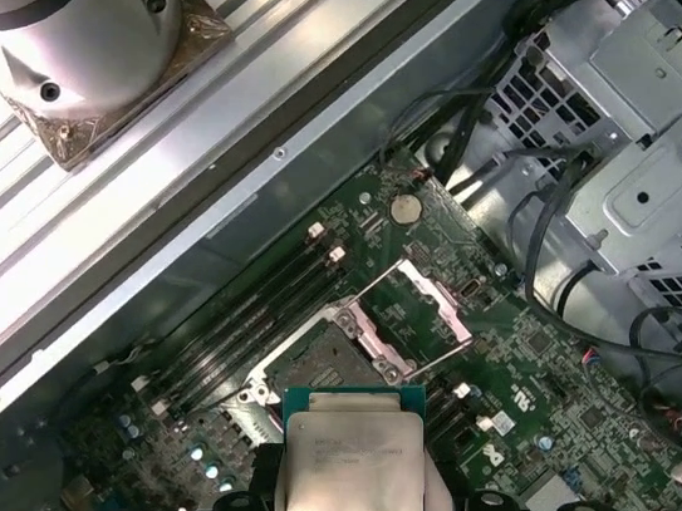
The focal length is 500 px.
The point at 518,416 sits 0.32 meters from the camera.
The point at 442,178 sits 0.35 meters from the camera.
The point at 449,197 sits 0.34 meters from the camera.
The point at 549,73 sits 0.27 meters from the camera.
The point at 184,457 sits 0.31 meters from the camera.
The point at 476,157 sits 0.36 meters from the camera.
